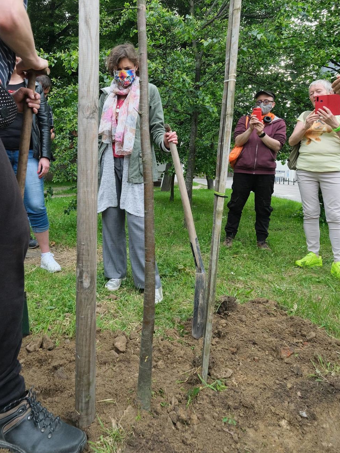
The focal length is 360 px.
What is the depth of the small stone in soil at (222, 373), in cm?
189.6
